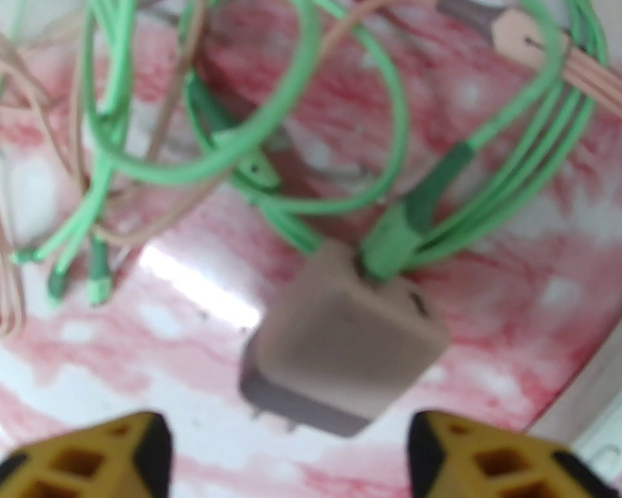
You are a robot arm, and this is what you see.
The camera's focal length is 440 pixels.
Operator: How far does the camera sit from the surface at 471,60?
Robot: 4.3 inches
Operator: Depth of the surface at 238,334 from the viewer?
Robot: 5.6 inches
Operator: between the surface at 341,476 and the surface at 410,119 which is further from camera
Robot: the surface at 341,476
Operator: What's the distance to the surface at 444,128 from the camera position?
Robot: 4.5 inches
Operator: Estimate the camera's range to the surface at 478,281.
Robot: 4.9 inches
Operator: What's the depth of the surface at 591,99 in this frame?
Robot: 4.0 inches
